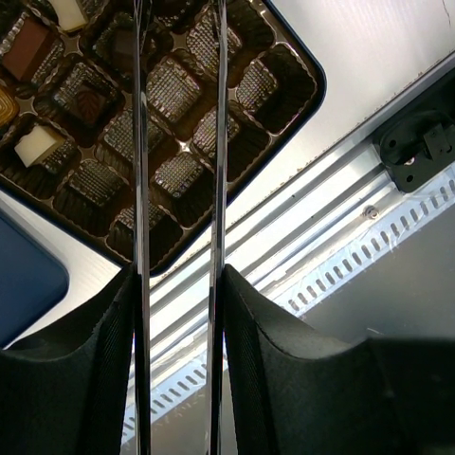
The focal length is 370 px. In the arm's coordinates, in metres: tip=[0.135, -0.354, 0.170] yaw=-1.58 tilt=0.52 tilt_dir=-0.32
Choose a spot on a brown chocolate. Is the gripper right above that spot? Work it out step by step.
Brown chocolate: pixel (35, 40)
Where the gripper would land: (144, 179)
Offset right in the picture ≈ -0.064 m
Offset up in the picture ≈ 0.094 m
Picture right, in the arm's axes = (cos(yaw), sin(yaw)) = (cos(-1.58), sin(-1.58)) = (-0.009, -1.000)
Picture up, in the arm's axes = (-sin(yaw), cos(yaw)) = (1.000, -0.009)
Move = offset right * picture right + offset up * picture up = -0.064 * (-0.009, -1.000) + 0.094 * (1.000, -0.009) = (0.095, 0.063) m
New position = tip + move = (0.135, -0.354) + (0.095, 0.063) = (0.230, -0.291) m
Length of the move = sqrt(0.095^2 + 0.063^2) = 0.114 m
Lined up (within 0.02 m)? 0.114 >= 0.02, so no
